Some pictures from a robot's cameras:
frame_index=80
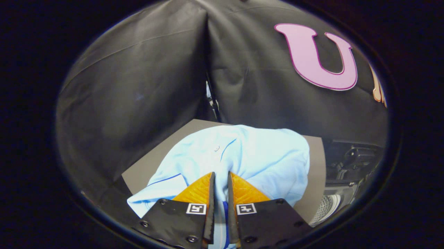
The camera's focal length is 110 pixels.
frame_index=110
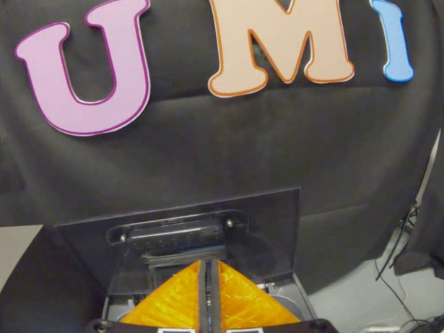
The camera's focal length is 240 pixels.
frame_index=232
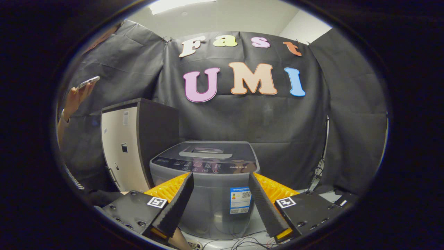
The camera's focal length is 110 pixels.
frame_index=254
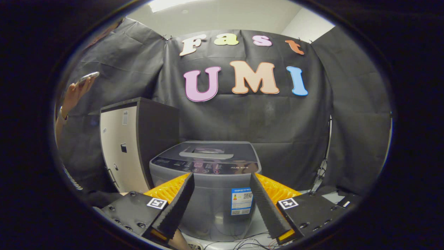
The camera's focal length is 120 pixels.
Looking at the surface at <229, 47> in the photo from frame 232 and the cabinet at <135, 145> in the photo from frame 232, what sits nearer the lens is the cabinet at <135, 145> in the photo from frame 232.
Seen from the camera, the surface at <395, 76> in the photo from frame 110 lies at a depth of 428 mm.
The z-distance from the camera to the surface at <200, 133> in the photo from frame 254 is 794 mm.
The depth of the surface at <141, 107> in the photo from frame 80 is 215 mm.
